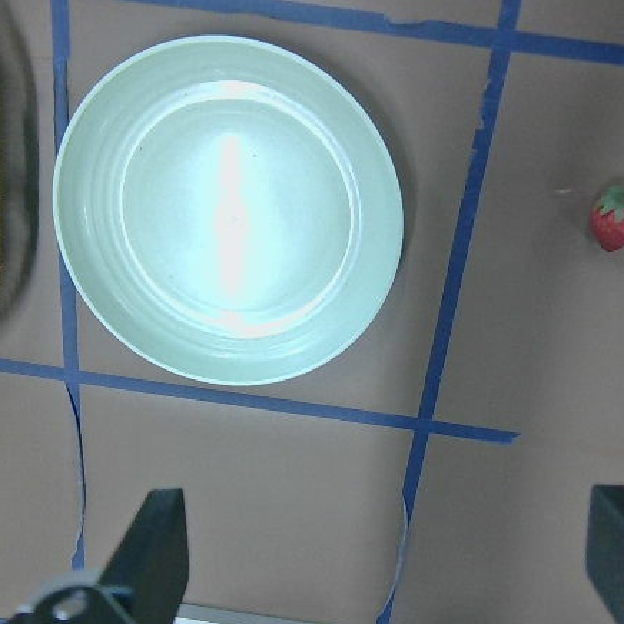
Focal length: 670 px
Question: What would you say the width of the plate @ x=229, y=202 is?
Options: 19.3 cm | 38.8 cm
Answer: 19.3 cm

Question: Can you tell how far the plate @ x=229, y=202 is from the camera?
Options: 71.2 cm | 243.4 cm | 38.5 cm | 131.6 cm
Answer: 38.5 cm

